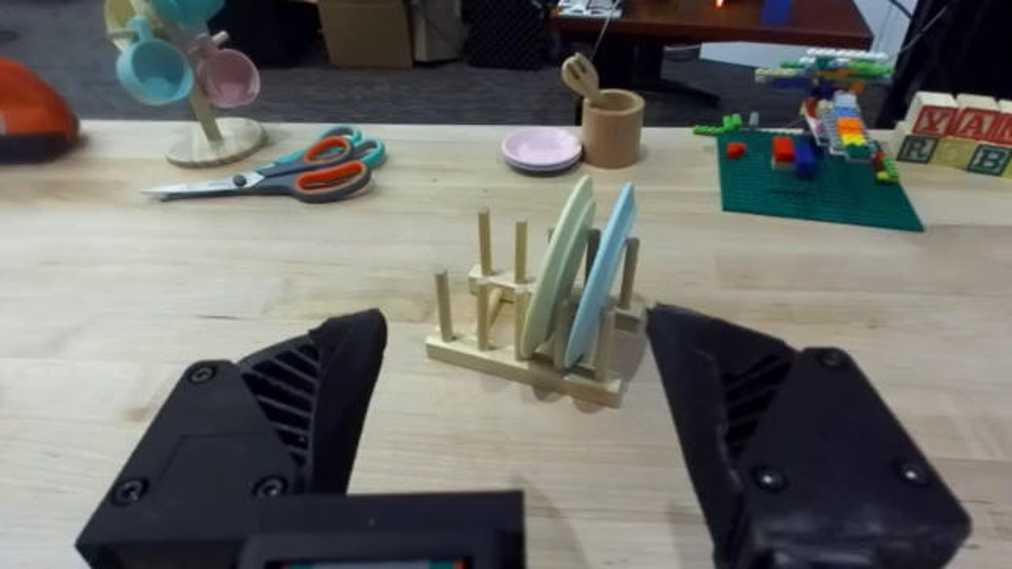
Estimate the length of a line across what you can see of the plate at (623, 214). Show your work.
Real size ≈ 10.3 cm
Edges: (571, 364), (632, 186)
Size in pixels = √((632 − 571)² + (364 − 186)²) = 188 px
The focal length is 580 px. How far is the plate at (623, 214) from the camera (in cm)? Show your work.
Depth = focal length × real size / size in pixels = 580 × 10.3 / 188 = 31.8 cm
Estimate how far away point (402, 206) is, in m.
0.522
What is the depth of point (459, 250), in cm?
47.1
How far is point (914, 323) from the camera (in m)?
0.398
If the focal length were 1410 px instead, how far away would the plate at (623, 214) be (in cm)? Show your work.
Depth = focal length × real size / size in pixels = 1410 × 10.3 / 188 = 77.3 cm
